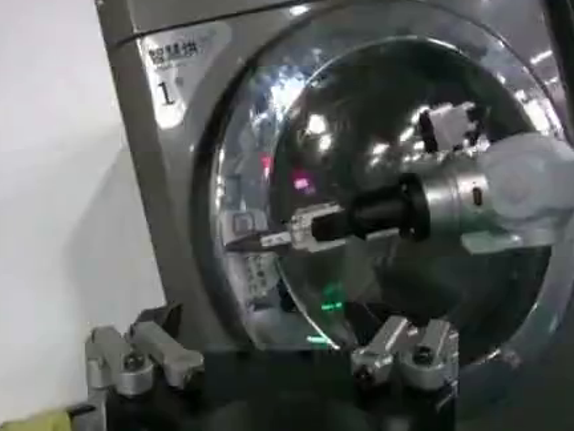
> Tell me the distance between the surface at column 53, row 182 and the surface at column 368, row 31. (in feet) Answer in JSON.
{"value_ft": 3.3}
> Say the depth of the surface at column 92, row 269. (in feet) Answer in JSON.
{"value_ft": 4.0}
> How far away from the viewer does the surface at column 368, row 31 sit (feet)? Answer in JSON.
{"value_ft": 1.9}
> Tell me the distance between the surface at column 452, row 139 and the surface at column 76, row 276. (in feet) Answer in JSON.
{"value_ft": 3.7}
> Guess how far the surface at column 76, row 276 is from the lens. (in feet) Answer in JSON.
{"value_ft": 4.0}
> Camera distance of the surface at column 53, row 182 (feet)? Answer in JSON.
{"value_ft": 3.9}
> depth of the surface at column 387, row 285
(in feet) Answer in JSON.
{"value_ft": 2.0}
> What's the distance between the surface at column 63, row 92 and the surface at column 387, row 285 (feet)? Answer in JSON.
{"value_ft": 3.6}
